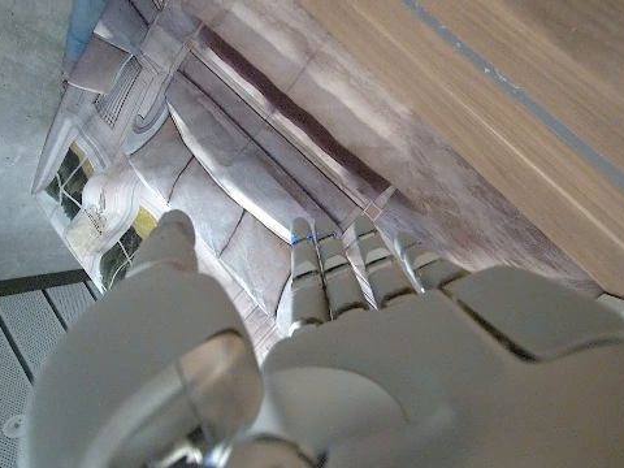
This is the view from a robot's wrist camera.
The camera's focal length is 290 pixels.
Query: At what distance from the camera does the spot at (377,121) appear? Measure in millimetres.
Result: about 586 mm
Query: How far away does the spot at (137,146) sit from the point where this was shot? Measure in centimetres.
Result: about 77.6 cm
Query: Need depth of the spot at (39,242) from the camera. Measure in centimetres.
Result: about 126.5 cm
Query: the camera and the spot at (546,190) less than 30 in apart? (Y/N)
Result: Y
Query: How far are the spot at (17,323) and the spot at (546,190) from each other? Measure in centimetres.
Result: about 181.1 cm
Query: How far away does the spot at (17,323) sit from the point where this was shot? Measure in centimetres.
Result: about 118.6 cm
